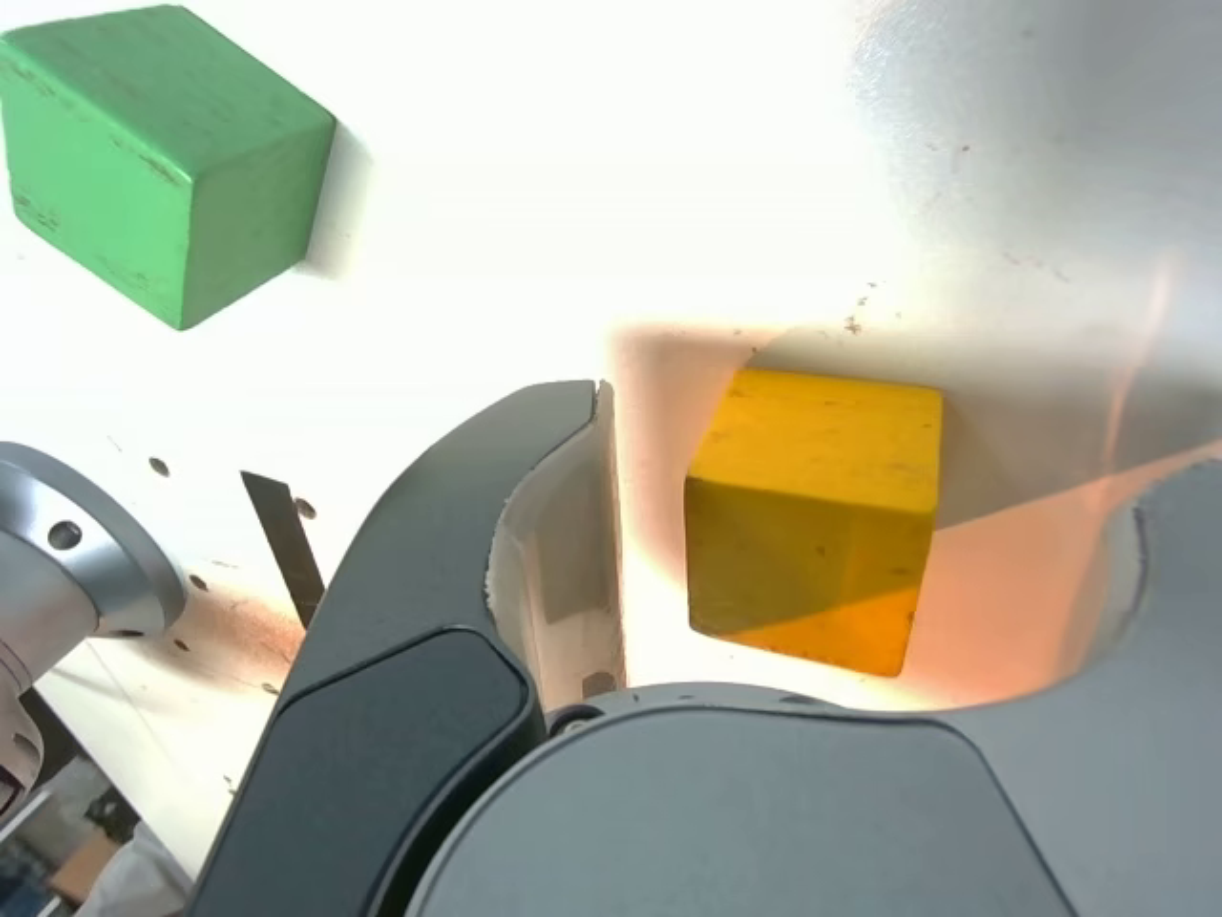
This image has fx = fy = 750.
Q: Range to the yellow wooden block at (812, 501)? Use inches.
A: 4.4
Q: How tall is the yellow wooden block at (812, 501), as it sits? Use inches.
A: 1.9
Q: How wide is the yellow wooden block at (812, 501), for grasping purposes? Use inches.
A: 1.4
